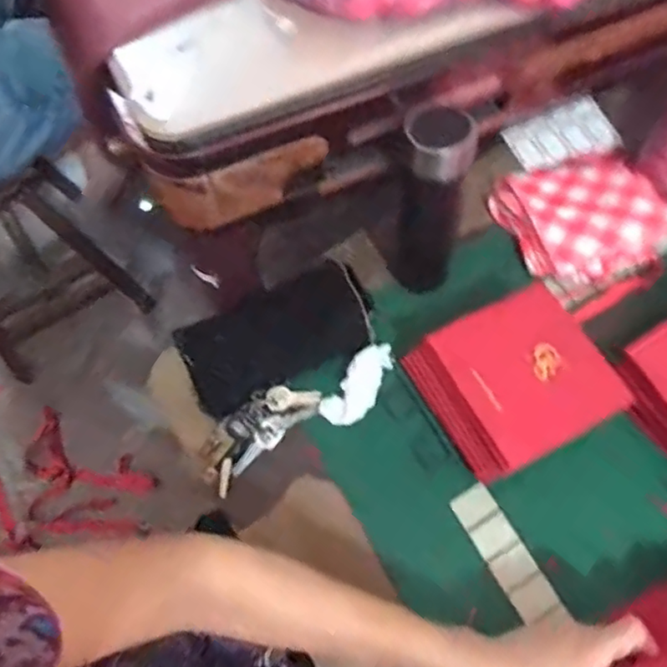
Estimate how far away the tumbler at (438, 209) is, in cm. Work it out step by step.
Edge pixels: (443, 104), (423, 292)
Actual size ≈ 19.1 cm
Apparent size = √((443 - 423)² + (292 - 104)²) = 189 px
Focal length ≈ 600 px
Distance from the camera = focal length · actual size / apparent size = 600 · 19.1 / 189 = 60.6 cm
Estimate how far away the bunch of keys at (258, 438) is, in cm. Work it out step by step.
Edge pixels: (209, 482), (309, 390)
Actual size ≈ 13.5 cm
Apparent size = √((309 - 209)² + (482 - 390)²) = 136 px
Distance from the camera = focal length · actual size / apparent size = 600 · 13.5 / 136 = 59.6 cm
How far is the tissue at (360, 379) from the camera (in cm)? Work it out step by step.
Edge pixels: (389, 344), (329, 423)
Actual size ≈ 10.2 cm
Apparent size = √((389 - 329)² + (423 - 344)²) = 99 px
Distance from the camera = focal length · actual size / apparent size = 600 · 10.2 / 99 = 61.8 cm
